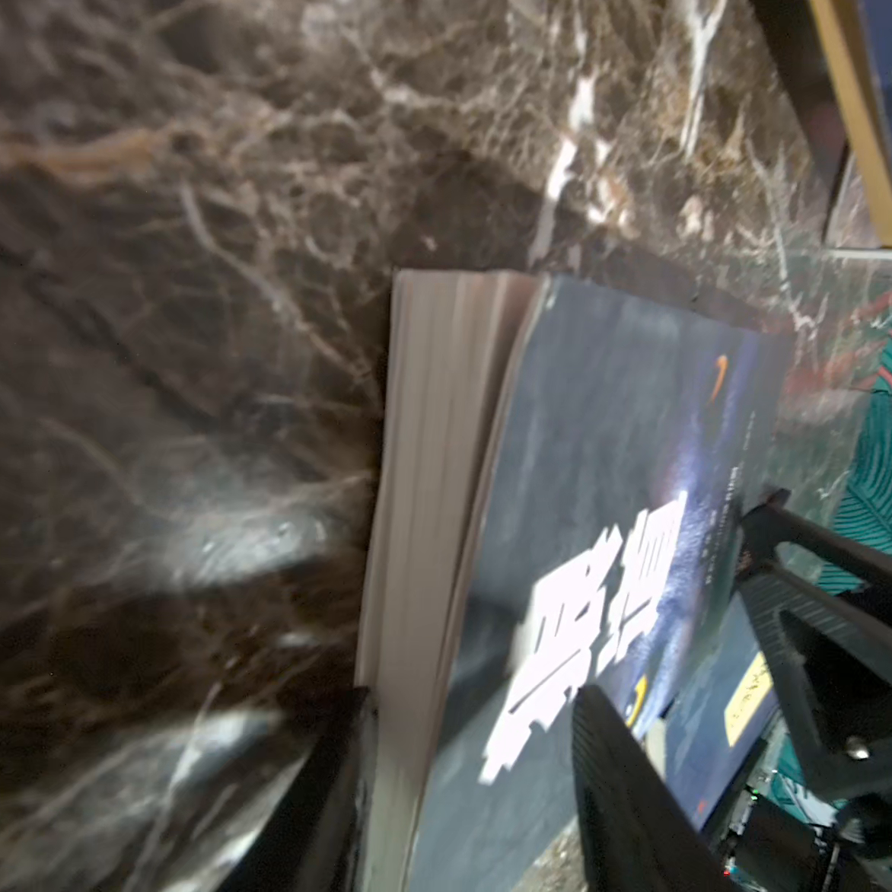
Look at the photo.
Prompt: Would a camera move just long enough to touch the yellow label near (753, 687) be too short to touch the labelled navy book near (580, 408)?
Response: No

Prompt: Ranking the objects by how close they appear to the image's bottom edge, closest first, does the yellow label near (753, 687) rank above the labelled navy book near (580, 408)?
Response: Yes

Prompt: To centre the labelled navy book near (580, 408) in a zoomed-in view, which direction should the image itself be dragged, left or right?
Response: Left

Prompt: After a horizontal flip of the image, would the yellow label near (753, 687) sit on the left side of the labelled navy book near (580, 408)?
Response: Yes

